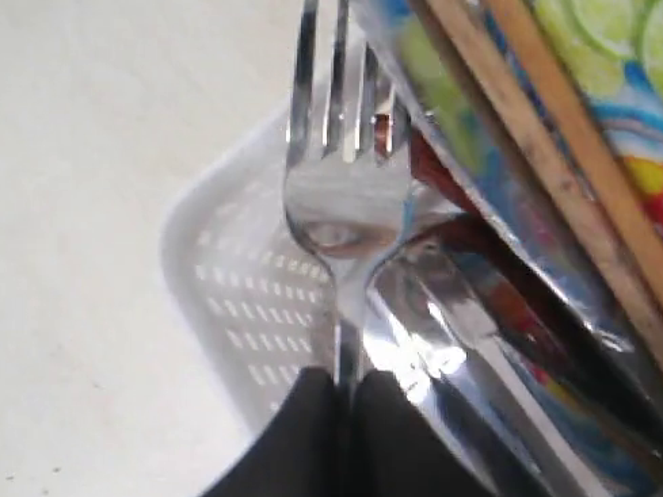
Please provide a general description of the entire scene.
A dark gripper at the bottom of the view holds a shiny metal fork above a white perforated plastic basket on a pale surface. Other shiny metal utensils are in the basket, and two thin wooden sticks lie beside a brightly coloured, fruit-patterned item at the upper right.

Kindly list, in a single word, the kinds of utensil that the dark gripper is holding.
Fork

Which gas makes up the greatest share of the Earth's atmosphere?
Nitrogen gas

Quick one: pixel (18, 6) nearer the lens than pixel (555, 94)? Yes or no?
No

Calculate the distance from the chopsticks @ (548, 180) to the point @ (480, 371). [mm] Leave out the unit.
47

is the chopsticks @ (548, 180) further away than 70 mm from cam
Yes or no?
Yes

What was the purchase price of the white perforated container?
The photo cannot show that.

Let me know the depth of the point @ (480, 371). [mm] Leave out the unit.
157

